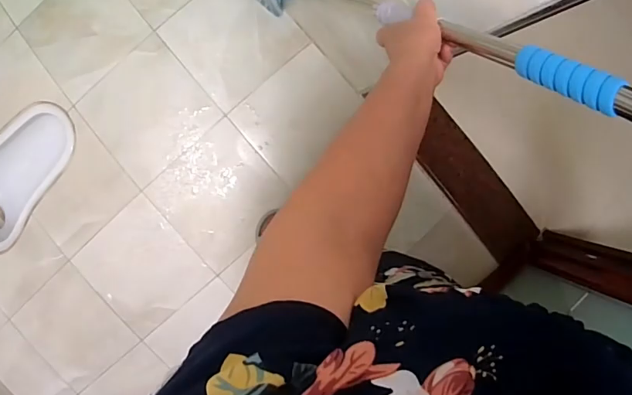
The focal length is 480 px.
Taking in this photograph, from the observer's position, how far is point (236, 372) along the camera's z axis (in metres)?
0.191

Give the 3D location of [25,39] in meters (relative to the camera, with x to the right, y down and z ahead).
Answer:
(-0.855, -0.433, 1.149)

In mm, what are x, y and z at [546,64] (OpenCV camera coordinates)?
(200, -110, 366)

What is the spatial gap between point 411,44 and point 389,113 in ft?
0.380

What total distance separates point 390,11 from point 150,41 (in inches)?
33.43

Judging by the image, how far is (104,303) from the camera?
1.257m

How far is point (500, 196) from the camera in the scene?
1.315 m

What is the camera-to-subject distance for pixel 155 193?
1.256 m

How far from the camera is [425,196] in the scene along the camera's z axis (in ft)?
4.248

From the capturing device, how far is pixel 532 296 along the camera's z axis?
1.229 meters

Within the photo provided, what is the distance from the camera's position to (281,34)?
1.221m

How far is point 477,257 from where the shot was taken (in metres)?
1.328

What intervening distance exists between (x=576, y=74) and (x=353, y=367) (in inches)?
11.81

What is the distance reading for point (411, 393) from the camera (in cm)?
18.7

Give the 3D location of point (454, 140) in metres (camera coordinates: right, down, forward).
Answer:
(0.391, -0.156, 1.303)
